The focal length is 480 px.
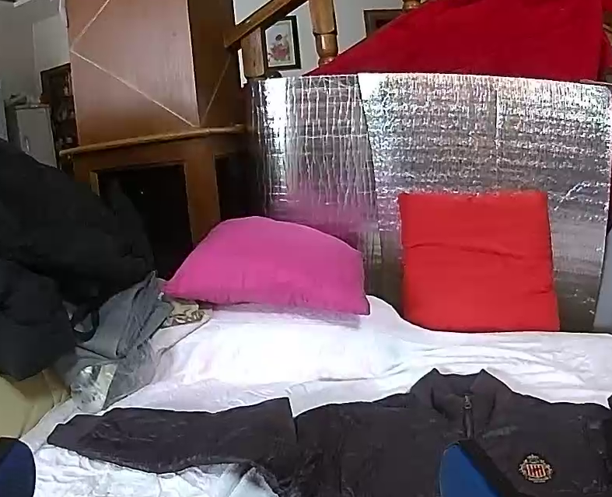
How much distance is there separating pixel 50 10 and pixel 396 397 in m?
5.092

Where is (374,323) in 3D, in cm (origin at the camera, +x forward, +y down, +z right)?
(91.2, 14.2, 13.4)

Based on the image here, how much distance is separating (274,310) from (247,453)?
16.43 inches

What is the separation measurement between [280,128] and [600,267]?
0.950m

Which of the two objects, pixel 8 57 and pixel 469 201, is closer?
pixel 469 201

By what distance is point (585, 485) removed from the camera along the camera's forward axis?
465 millimetres

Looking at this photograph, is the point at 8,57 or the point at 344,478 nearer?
the point at 344,478

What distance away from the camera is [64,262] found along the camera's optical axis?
0.730 metres

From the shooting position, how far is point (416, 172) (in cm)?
122.4

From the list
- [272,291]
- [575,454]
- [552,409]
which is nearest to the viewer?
[575,454]

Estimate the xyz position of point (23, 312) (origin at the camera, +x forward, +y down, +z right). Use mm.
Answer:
(627, 89, -424)

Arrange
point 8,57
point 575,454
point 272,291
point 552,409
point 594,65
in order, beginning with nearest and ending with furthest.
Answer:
point 575,454 → point 552,409 → point 272,291 → point 594,65 → point 8,57

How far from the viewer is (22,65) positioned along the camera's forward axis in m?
4.144

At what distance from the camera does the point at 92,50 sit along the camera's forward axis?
1078 millimetres

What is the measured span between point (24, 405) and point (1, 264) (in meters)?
0.247

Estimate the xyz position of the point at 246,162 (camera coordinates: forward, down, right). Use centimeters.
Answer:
(129.0, -23.8, -16.0)

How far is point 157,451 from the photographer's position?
0.583 m

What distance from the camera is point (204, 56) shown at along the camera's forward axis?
3.653 feet

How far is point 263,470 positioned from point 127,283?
1.708 ft

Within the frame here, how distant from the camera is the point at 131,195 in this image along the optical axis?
1.140 m

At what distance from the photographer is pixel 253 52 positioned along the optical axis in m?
1.263

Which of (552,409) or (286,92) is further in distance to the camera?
(286,92)

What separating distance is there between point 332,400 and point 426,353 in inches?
9.33
